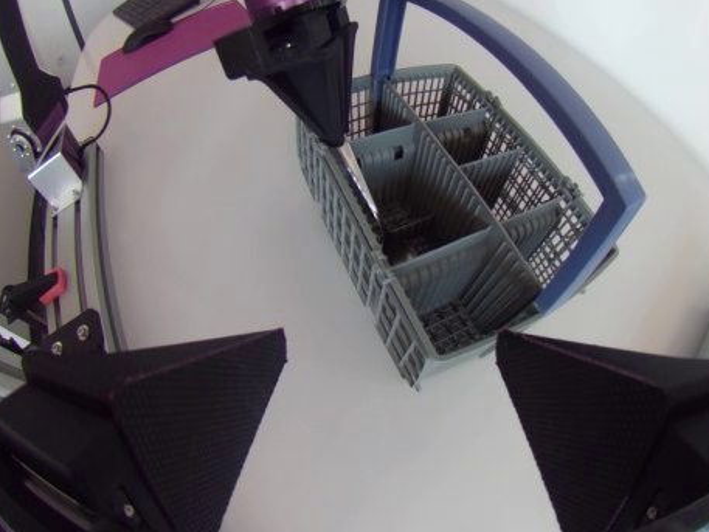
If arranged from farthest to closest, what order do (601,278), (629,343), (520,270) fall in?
(601,278), (629,343), (520,270)

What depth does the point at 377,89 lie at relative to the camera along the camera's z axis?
26.9cm

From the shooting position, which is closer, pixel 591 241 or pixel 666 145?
pixel 591 241

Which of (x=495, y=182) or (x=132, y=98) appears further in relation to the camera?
(x=132, y=98)

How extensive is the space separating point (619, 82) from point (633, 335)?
55.1 cm

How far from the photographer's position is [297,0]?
143mm

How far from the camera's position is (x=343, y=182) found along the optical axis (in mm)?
214

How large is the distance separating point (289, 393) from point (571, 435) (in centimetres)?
24.0

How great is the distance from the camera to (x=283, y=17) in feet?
0.44

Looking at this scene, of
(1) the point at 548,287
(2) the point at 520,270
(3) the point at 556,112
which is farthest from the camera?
(2) the point at 520,270

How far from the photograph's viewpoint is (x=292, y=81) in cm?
17.5

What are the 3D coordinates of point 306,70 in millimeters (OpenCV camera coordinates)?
(-29, -105, 169)

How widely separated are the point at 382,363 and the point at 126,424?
0.25m

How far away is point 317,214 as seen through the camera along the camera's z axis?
34.3 cm

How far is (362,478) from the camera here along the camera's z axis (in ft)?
0.78

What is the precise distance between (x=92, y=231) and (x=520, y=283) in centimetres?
40.2

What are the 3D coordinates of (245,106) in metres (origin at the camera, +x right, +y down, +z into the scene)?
(-0.151, -0.211, 0.424)

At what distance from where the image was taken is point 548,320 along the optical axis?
288 millimetres

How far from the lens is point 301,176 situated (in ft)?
1.20

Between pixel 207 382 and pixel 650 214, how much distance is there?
0.51m

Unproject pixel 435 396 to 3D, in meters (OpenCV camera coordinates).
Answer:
(0.062, 0.105, 0.264)

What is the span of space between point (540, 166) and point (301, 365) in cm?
24.2
